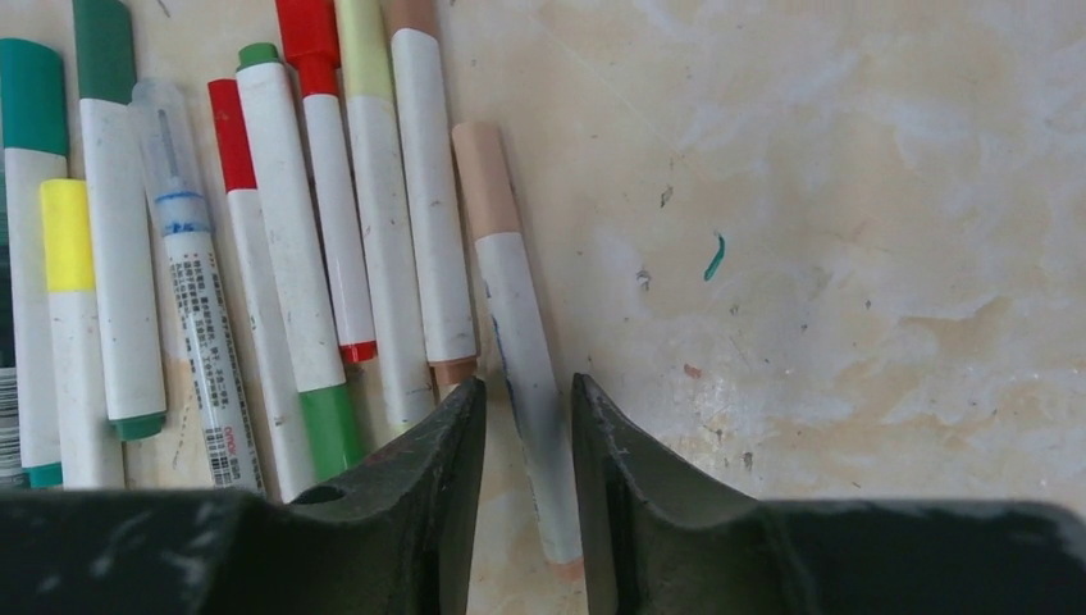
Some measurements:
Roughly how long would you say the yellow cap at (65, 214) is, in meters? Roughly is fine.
approximately 0.03 m
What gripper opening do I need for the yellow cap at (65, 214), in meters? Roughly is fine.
approximately 0.01 m
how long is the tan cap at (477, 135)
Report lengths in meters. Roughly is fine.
approximately 0.03 m
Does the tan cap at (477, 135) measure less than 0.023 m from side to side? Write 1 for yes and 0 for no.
1
